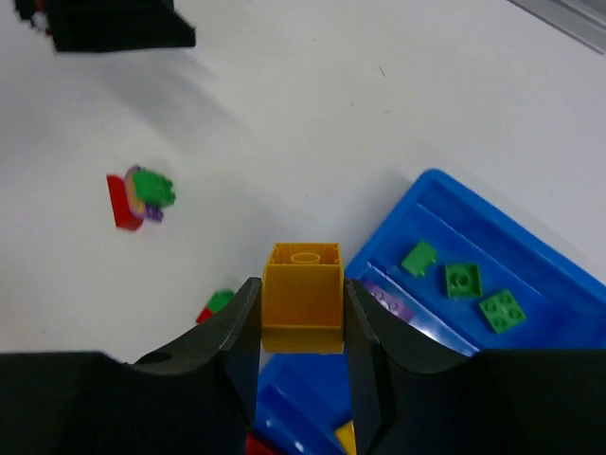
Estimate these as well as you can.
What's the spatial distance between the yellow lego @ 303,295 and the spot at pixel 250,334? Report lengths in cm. 3.6
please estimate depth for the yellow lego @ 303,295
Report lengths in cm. 13.9
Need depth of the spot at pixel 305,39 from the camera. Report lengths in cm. 44.7
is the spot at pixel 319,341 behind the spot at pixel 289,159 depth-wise No
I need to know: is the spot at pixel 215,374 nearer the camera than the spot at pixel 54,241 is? Yes
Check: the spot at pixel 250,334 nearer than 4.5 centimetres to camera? No
